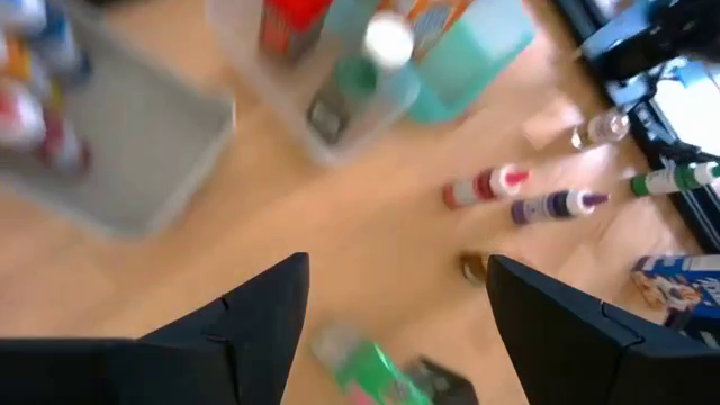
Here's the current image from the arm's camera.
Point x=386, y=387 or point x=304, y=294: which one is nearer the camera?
point x=304, y=294
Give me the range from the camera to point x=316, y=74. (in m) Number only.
0.405
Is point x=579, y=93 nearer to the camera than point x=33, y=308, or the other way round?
point x=33, y=308
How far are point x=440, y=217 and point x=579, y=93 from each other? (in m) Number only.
0.325
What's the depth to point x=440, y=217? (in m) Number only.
0.434
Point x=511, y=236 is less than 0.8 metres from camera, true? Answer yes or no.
yes
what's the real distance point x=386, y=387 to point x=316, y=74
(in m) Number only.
0.320
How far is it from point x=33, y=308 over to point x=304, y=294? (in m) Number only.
0.319
